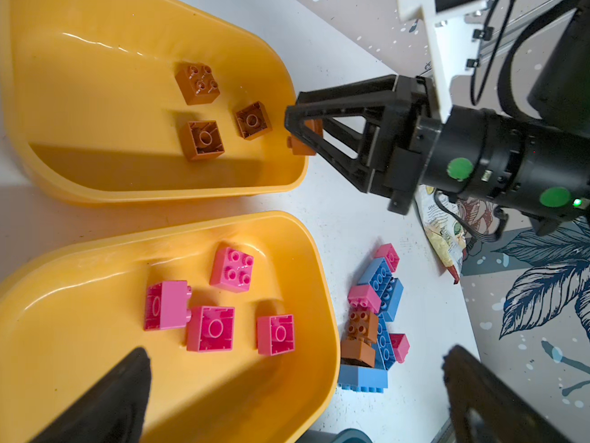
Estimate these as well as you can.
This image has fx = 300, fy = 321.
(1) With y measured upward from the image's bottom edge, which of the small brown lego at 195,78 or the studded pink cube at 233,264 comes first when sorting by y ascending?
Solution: the studded pink cube
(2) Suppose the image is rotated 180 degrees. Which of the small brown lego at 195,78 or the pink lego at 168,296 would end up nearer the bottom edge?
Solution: the small brown lego
